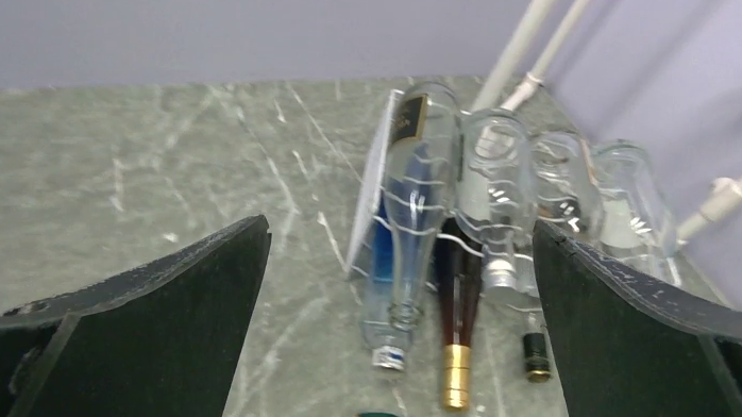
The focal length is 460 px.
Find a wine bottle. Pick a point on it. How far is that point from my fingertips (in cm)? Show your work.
Where the fingertips would meet: pixel (398, 229), depth: about 14.9 cm
Wine bottle: pixel (423, 146), depth: about 48.3 cm
Forward = object depth - fingertip depth = 48.3 - 14.9 = 33.4 cm
Right of the fingertips: about 1.2 cm
Down from the fingertips: about -4.8 cm
Distance = sqrt(forward^2 + right^2 + down^2) = sqrt(33.4^2 + 1.2^2 + (-4.8)^2) = 33.8 cm
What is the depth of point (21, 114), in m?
0.56
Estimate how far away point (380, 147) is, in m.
0.53
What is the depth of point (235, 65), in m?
0.71
